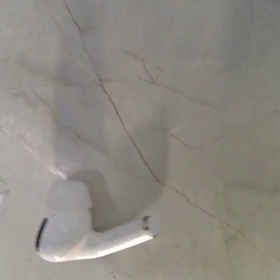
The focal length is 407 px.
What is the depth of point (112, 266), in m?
0.118
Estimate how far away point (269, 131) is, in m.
0.095
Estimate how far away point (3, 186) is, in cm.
12.8
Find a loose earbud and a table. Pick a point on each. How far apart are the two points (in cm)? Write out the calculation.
Loose earbud: pixel (88, 233), depth: about 11.0 cm
Table: pixel (257, 65), depth: about 9.3 cm
Difference across the image: about 5.7 cm
Depth difference = 11.0 - 9.3 = 1.7 cm
Total distance = sqrt(difference across the image^2 + depth difference^2) = sqrt(5.7^2 + 1.7^2) = 5.9 cm
